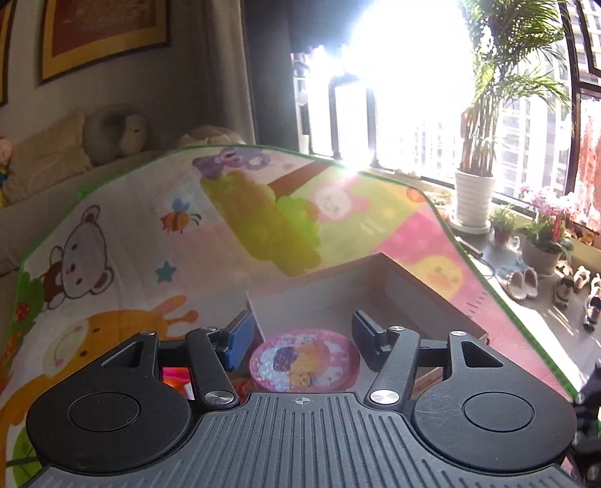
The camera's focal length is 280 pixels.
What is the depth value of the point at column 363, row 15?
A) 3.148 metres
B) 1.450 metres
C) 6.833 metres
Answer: B
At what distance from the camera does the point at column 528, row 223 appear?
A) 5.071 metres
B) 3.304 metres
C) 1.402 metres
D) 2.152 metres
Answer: C
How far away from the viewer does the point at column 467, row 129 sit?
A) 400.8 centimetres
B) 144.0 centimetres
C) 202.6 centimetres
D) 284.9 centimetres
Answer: B
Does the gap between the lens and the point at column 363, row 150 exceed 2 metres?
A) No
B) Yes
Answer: B
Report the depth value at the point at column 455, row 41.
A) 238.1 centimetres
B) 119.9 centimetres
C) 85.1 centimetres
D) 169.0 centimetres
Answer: B
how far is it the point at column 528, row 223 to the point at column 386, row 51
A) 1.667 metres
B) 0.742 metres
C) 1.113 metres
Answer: A
